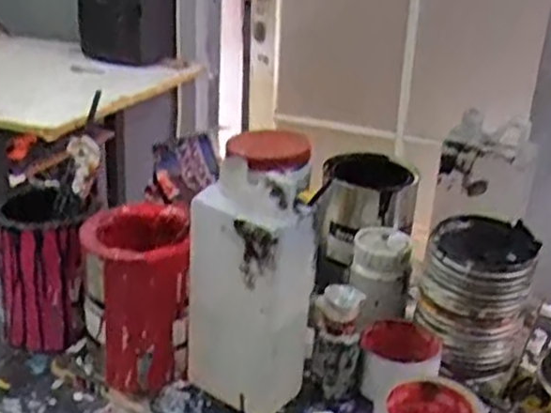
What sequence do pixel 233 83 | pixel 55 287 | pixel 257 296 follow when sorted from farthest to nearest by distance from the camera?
pixel 233 83 → pixel 55 287 → pixel 257 296

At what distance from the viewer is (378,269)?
778 millimetres

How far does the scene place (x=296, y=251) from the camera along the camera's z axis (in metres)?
0.630

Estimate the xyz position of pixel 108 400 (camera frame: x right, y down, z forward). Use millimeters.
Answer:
(-155, 180, 709)

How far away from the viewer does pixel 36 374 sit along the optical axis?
747 mm

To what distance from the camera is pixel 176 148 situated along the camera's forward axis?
2.631ft

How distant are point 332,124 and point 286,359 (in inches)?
65.91

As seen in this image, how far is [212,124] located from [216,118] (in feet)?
0.074

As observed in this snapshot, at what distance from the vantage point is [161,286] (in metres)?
0.674

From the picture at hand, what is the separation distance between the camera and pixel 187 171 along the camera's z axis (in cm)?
80.4

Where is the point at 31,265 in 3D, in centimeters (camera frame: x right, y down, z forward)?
(-23.6, 5.7, 74.2)

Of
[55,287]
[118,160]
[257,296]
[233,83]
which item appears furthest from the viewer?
[233,83]

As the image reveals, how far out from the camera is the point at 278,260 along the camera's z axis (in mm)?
610

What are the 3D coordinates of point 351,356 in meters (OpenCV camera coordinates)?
(0.068, 0.135, 0.675)

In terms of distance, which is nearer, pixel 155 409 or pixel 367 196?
pixel 155 409

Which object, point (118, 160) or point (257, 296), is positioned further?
point (118, 160)

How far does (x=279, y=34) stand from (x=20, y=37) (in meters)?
0.781

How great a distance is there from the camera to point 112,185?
7.065 feet

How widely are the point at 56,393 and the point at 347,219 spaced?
14.01 inches

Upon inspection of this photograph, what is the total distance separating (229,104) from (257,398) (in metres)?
1.750

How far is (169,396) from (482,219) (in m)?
0.357

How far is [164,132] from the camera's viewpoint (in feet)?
7.236

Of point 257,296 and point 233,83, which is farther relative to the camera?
point 233,83
